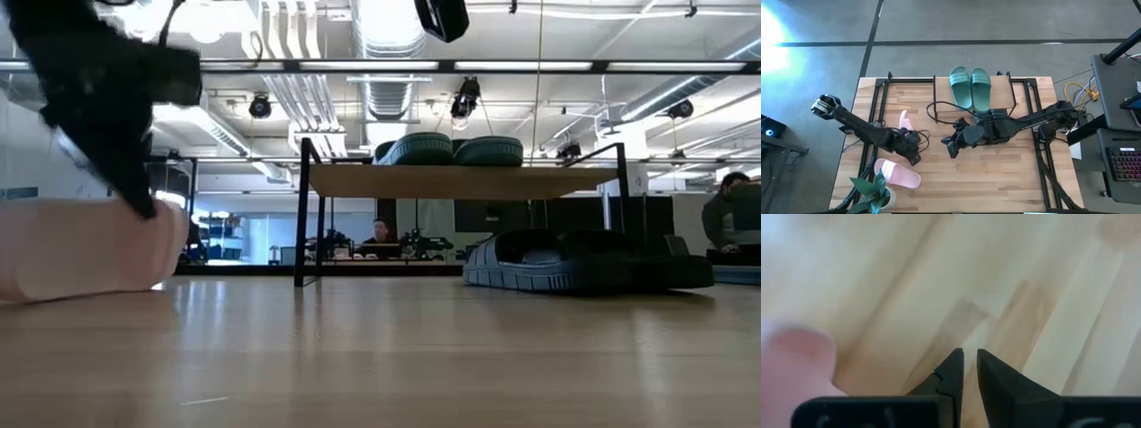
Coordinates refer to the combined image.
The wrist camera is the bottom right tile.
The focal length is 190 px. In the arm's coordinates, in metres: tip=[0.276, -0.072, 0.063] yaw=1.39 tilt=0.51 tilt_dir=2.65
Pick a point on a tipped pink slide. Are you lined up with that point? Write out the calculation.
Tipped pink slide: pixel (791, 362)
Spot straight below the gripper: (951, 353)
Offset right in the image ≈ -0.136 m
Offset up in the image ≈ -0.007 m
Image right, in the arm's axes = (cos(yaw), sin(yaw)) = (cos(1.39), sin(1.39)) = (0.180, 0.984)
Image up, in the arm's axes = (-sin(yaw), cos(yaw)) = (-0.984, 0.180)
Move = offset right × image right + offset up × image up = -0.136 × (0.180, 0.984) + (-0.007) × (-0.984, 0.180) = (-0.018, -0.135) m
Goal = tip + move = (0.276, -0.072) + (-0.018, -0.135) = (0.258, -0.207) m
Distance to move = √((-0.018)² + (-0.135)²) = 0.136 m
Lined up (within 0.02 m)? 0.136 ≥ 0.02, so no
